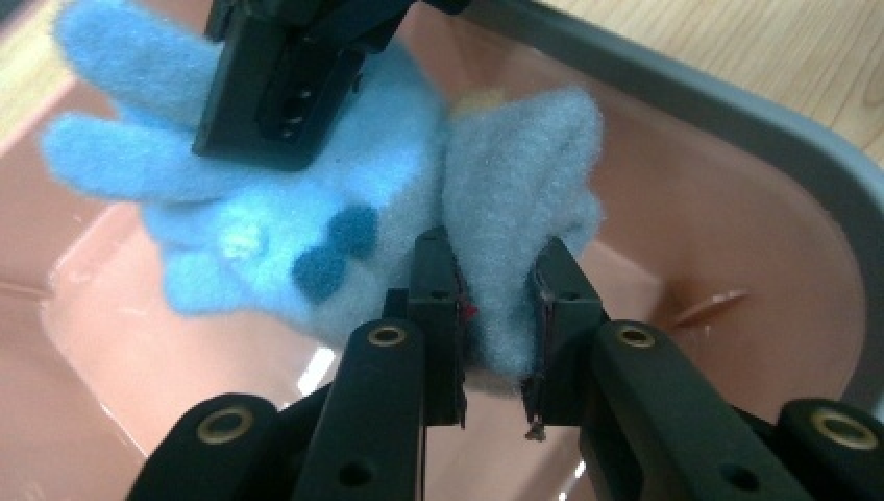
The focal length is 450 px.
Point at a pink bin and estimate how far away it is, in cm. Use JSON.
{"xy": [732, 188], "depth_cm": 11.1}
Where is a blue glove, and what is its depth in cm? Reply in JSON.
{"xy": [345, 188], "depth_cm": 10.1}
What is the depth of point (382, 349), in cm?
6.6
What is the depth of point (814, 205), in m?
0.097
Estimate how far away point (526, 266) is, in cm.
8.6
